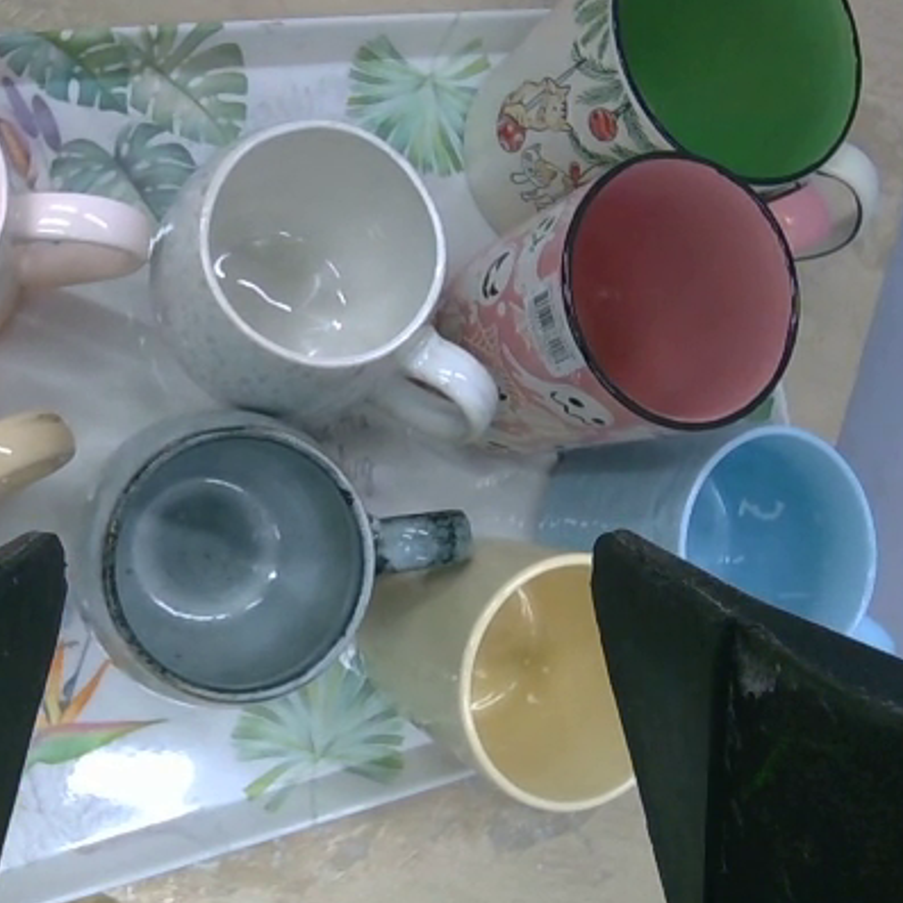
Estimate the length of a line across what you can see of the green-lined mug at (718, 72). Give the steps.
Real span ≈ 12.3 cm
Endpoints: (510, 55), (857, 84)
Apparent span = √((857 - 510)² + (84 - 55)²) = 348 px
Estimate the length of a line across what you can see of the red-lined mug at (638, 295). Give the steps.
Real span ≈ 8.1 cm
Endpoints: (619, 167), (659, 433)
Apparent span = √((659 - 619)² + (433 - 167)²) = 269 px
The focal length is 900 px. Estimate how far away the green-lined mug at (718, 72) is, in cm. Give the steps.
Distance = focal length · real span / apparent span = 900 · 12.3 / 348 = 31.8 cm
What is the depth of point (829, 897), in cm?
8.0
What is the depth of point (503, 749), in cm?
31.4
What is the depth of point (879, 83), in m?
0.47
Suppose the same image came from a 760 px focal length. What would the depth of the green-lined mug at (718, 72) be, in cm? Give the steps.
Distance = focal length · real span / apparent span = 760 · 12.3 / 348 = 26.9 cm
